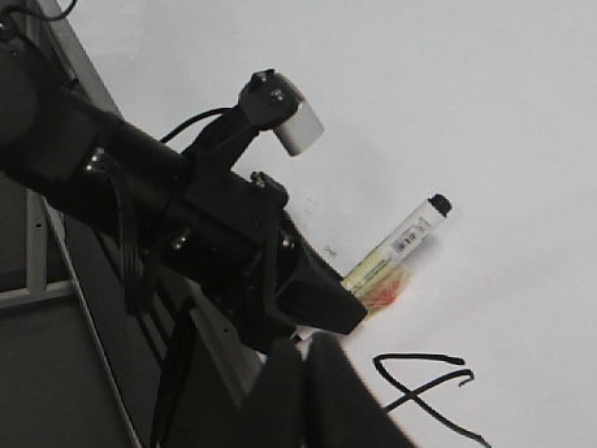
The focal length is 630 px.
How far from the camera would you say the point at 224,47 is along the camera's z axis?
1.822 feet

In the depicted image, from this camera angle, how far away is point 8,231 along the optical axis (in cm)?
128.3

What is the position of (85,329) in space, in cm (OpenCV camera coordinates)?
(-46.6, 23.0, 140.9)

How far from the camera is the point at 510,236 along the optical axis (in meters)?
0.38

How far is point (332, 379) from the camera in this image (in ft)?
0.31

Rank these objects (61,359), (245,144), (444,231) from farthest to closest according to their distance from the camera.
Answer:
(61,359) > (444,231) > (245,144)

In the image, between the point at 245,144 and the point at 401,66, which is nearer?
the point at 245,144

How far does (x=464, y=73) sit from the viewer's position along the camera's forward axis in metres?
0.44

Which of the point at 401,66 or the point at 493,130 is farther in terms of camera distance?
the point at 401,66

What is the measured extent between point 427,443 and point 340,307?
0.09 meters

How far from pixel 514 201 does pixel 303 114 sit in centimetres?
15.4

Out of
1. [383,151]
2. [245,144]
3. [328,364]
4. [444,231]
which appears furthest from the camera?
[383,151]

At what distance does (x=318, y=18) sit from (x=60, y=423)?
42.10 inches

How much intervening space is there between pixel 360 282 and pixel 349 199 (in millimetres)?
74

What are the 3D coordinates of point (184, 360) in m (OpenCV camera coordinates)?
(-0.112, 0.133, 0.627)

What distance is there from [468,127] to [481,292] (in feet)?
0.38

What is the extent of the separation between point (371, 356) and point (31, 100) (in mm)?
235

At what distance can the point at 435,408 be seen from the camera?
35.8 cm

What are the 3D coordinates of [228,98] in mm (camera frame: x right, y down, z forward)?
(-58, -105, 528)

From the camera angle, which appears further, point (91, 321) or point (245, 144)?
point (91, 321)

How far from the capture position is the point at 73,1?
2.162ft

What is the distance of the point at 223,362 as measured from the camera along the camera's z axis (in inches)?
16.79

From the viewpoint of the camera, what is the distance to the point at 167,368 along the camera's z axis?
2.153ft
